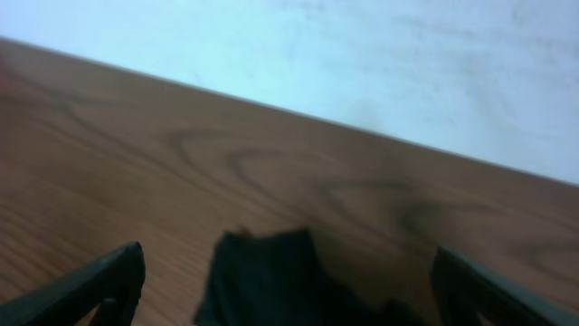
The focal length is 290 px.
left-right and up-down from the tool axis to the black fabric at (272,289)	13 millimeters left, then 136 millimeters down
